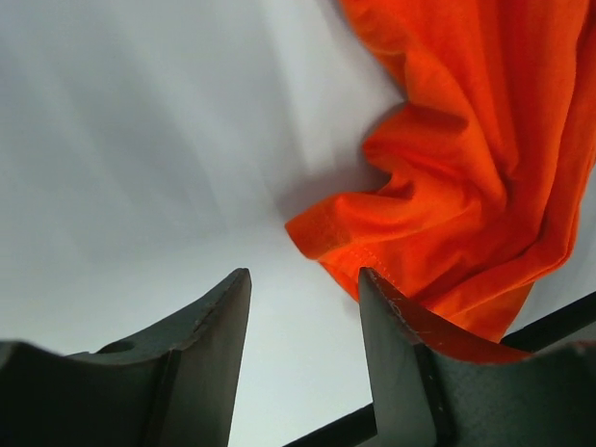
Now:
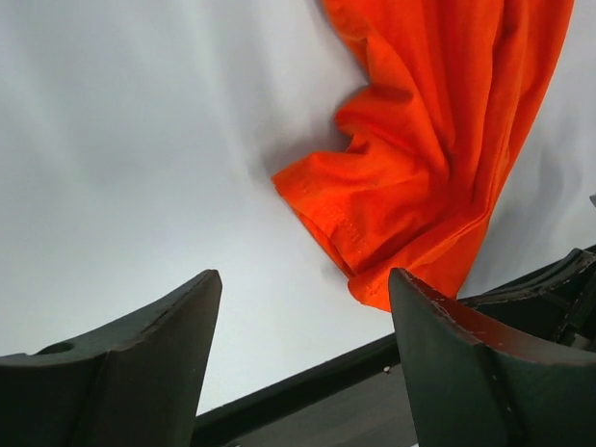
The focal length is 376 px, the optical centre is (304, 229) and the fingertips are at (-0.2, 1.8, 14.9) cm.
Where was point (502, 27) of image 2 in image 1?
[588, 14]
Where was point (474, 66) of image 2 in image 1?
[549, 73]
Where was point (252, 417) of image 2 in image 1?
out of view
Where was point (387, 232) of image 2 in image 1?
[429, 276]
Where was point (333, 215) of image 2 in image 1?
[363, 258]
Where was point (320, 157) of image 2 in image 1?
[345, 198]
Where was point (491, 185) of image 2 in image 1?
[572, 222]
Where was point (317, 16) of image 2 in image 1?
[335, 23]
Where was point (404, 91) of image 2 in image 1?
[453, 110]
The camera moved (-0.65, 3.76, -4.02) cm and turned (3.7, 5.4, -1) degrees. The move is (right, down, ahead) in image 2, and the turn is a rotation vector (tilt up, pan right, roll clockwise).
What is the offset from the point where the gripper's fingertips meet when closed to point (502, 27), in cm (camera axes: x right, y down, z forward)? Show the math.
Same point in image 1: (588, 14)
Lens distortion: small
Without the rotation = (588, 14) rotated by (-3.7, -5.4, 1) degrees = (531, 61)
Disparity in y = 61 - 27 = 34 px
Pixels from centre = 61 - 229 = -168 px
Depth = (focal length * move down - pixels from centre * move ahead) / disparity = (376 * 3.76 - (-168) * (-4.02)) / 34 = (1413.76 - 675.36) / 34 = 738.4 / 34 = 21.7 cm
Right of the camera ~ 11.6 cm
Down from the camera ~ -11.8 cm
From the fingertips = (right, down, depth) - fingertips = (11.6, -11.8, 21.7) - (-0.2, 1.8, 14.9) = (11.8, -13.6, 6.8) cm
Between the fingers? no
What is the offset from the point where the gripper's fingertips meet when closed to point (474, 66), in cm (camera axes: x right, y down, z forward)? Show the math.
Same point in image 1: (549, 73)
Lens distortion: small
Without the rotation = (549, 73) rotated by (-3.7, -5.4, 1) degrees = (499, 112)
Disparity in y = 112 - 66 = 46 px
Pixels from centre = 112 - 229 = -117 px
Depth = (focal length * move down - pixels from centre * move ahead) / disparity = (376 * 3.76 - (-117) * (-4.02)) / 46 = (1413.76 - 470.34) / 46 = 943.42 / 46 = 20.5 cm
Right of the camera = (x - centre x) * depth / focal length = (474 - 304) * 20.5 / 376 = 9.3 cm
Down from the camera = (y - centre y) * depth / focal length = (66 - 229) * 20.5 / 376 = -8.9 cm
From the fingertips = (right, down, depth) - fingertips = (9.3, -8.9, 20.5) - (-0.2, 1.8, 14.9) = (9.5, -10.7, 5.6) cm
Between the fingers? no
